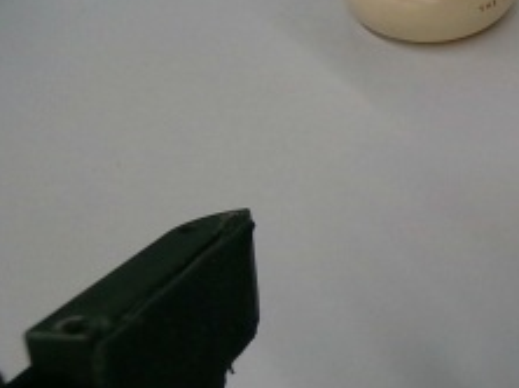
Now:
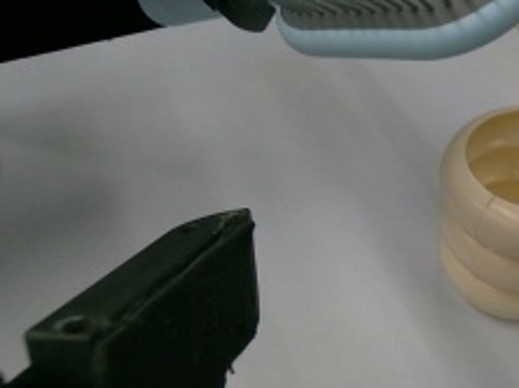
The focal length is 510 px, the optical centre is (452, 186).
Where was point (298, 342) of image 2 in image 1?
[194, 106]
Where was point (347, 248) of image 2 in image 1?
[240, 24]
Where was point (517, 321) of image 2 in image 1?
[444, 46]
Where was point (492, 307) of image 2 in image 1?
[410, 24]
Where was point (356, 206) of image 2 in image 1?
out of view
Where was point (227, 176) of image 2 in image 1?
out of view
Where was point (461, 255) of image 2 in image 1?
out of view
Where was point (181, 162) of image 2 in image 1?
out of view
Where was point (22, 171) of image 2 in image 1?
out of view
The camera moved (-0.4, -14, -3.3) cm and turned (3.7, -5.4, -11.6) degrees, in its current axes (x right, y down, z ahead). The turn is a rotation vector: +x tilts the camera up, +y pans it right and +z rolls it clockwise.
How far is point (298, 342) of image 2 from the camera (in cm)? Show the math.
In image 1: (194, 106)
Lens distortion: small
With the camera's turn undone = (194, 106) rotated by (-3.7, 5.4, 11.6) degrees = (271, 99)
Disparity in y = 99 - 342 = -243 px
Pixels from centre = 99 - 186 = -87 px
Depth = (focal length * move down - pixels from centre * move ahead) / disparity = (510 * (-14) - (-87) * (-3.3)) / (-243) = (-7140 - 287.1) / (-243) = -7427.1 / (-243) = 30.6 cm
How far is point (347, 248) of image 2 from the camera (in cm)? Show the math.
In image 1: (240, 24)
Lens distortion: small
With the camera's turn undone = (240, 24) rotated by (-3.7, 5.4, 11.6) degrees = (329, 31)
Disparity in y = 31 - 248 = -217 px
Pixels from centre = 31 - 186 = -155 px
Depth = (focal length * move down - pixels from centre * move ahead) / disparity = (510 * (-14) - (-155) * (-3.3)) / (-217) = (-7140 - 511.5) / (-217) = -7651.5 / (-217) = 35.3 cm
